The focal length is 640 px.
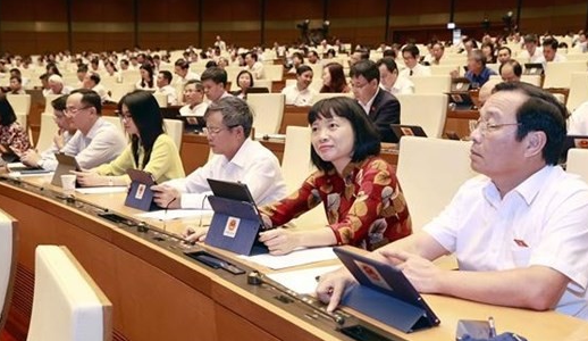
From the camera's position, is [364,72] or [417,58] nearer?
[364,72]

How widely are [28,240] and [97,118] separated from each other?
1.04 m

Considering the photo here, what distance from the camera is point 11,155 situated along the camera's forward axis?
3.90 metres

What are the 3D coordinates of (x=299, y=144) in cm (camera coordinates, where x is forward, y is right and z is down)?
(300, 2, -12)

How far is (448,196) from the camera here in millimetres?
2160

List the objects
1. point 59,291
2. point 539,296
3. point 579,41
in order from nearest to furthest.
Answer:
point 59,291, point 539,296, point 579,41

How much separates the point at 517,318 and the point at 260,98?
4.36 metres

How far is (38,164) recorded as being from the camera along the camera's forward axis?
3470 mm

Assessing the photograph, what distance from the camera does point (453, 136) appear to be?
3.31 metres

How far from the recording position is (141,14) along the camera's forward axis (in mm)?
18610

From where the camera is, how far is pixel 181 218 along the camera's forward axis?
2.25 meters

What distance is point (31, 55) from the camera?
1789cm

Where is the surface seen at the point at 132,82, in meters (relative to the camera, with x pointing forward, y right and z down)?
(9.63, -2.40, -1.31)

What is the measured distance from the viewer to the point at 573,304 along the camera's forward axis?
1.41 meters

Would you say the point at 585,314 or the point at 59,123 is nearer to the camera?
the point at 585,314

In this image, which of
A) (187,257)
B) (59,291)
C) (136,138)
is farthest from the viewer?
(136,138)

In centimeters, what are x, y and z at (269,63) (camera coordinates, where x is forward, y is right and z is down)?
(1168, -44, -194)

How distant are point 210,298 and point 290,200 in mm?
686

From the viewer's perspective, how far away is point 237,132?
8.32 ft

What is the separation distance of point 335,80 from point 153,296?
3.86 m

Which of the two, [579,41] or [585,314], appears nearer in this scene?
[585,314]

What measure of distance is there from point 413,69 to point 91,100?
503 centimetres

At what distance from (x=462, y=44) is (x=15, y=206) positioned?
34.2 feet
